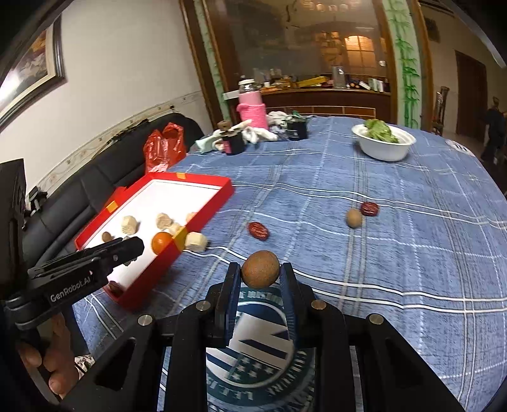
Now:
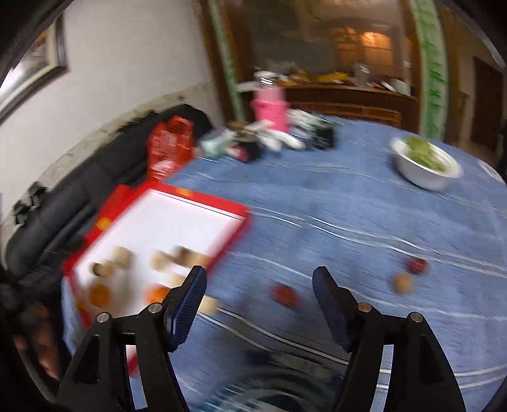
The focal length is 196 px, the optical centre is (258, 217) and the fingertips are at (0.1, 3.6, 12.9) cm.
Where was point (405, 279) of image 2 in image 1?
[358, 218]
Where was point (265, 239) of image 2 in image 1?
[243, 199]
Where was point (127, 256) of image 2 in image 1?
[135, 223]
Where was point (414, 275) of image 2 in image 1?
[366, 216]
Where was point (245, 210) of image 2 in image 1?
[228, 182]
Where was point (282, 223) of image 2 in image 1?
[257, 189]
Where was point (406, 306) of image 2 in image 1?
[358, 236]
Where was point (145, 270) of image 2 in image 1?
[150, 230]
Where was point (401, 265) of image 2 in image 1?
[354, 209]
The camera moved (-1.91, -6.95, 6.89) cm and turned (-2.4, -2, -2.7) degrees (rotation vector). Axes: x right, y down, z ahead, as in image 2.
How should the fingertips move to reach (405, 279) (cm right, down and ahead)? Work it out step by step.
In image 1: (358, 218)
Lens distortion: too large to triangulate
Depth by eye ≈ 14.5 cm
Right of the camera ≈ 14.5 cm
Down from the camera ≈ 6.1 cm
Offset = (right, down, depth) − fingertips = (14.5, 6.1, 14.5) − (0.1, 3.6, 12.9) = (14.4, 2.5, 1.6) cm
Between the fingers? no
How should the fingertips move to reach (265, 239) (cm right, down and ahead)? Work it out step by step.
In image 1: (243, 199)
Lens distortion: small
With the camera's turn undone = (243, 199) rotated by (2.4, 2, 2.7) degrees = (251, 190)
Disparity in y = 190 − 239 = -49 px
Pixels from centre = 190 − 217 = -27 px
Depth = (focal length × move down − pixels from centre × move ahead) ÷ disparity = (196 × (-6.95) − (-27) × 6.89) ÷ (-49) = (-1362.2 − (-186.03)) ÷ (-49) = -1176.17 ÷ (-49) = 24.0 cm
Right of the camera = (x − centre x) × depth ÷ focal length = (265 − 258) × 24.0 ÷ 196 = 0.9 cm
Down from the camera = (y − centre y) × depth ÷ focal length = (239 − 217) × 24.0 ÷ 196 = 2.7 cm
Offset = (right, down, depth) − fingertips = (0.9, 2.7, 24.0) − (0.1, 3.6, 12.9) = (0.8, -0.9, 11.1) cm
Between the fingers? no
